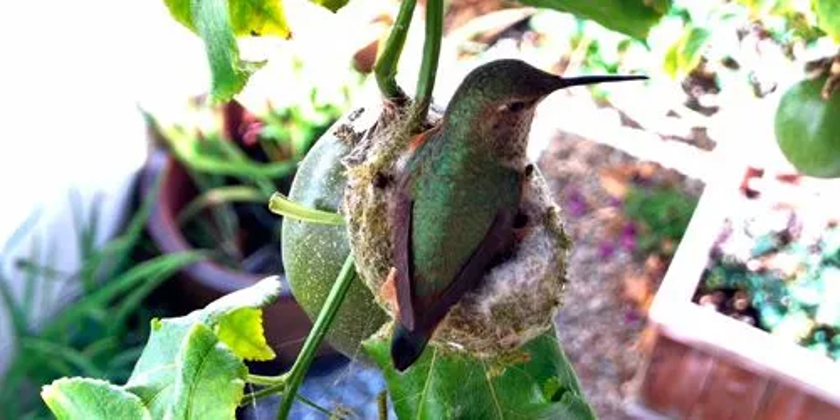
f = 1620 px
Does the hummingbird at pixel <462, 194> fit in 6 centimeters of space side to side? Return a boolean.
true
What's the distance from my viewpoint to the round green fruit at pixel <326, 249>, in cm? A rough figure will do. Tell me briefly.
The z-distance from the camera to the round green fruit at pixel <326, 249> is 36 centimeters.
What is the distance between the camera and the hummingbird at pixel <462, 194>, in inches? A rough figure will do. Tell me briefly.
The depth of the hummingbird at pixel <462, 194> is 12 inches.
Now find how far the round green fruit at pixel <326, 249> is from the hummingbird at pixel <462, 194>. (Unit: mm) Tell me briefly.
Straight-line distance, the hummingbird at pixel <462, 194> to the round green fruit at pixel <326, 249>: 61 millimeters.
